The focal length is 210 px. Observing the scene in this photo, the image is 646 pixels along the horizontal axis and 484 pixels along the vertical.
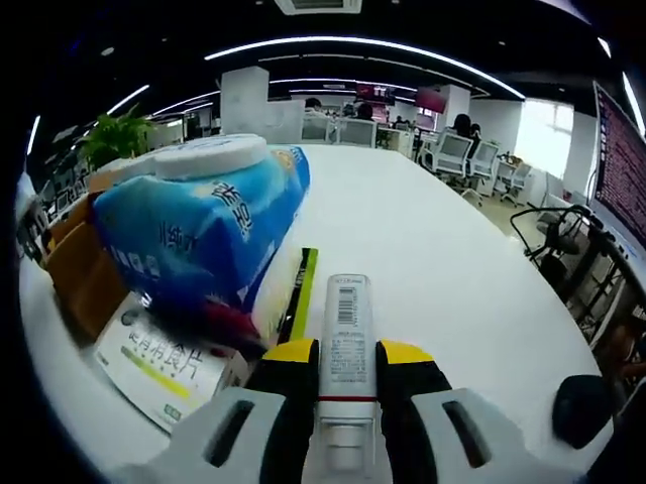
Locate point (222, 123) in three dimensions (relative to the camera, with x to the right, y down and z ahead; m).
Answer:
(-2.962, -3.160, 4.187)

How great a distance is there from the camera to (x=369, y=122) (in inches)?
80.21

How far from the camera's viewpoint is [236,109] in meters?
4.127

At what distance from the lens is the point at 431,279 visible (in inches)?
7.64

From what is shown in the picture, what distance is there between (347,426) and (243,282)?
72mm

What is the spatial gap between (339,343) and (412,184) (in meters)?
0.445

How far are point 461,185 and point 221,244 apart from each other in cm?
359.6

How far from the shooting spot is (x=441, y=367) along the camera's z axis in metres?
0.118

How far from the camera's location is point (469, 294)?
0.577 feet

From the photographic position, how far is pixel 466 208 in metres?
0.372

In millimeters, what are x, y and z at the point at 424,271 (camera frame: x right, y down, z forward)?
(88, 26, 204)

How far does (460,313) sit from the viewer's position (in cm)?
15.8

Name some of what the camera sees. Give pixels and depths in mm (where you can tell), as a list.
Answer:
- blue soft pack (202, 227): 57 mm
- white-and-green carton (162, 368)
- white tube (345, 353): 94 mm

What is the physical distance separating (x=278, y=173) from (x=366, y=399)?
0.112m

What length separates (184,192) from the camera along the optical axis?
5.8 cm

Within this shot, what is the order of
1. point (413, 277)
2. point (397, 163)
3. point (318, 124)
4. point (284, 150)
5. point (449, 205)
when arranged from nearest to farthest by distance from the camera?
1. point (284, 150)
2. point (413, 277)
3. point (449, 205)
4. point (397, 163)
5. point (318, 124)

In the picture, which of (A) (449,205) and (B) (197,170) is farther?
(A) (449,205)

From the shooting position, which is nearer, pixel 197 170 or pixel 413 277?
pixel 197 170
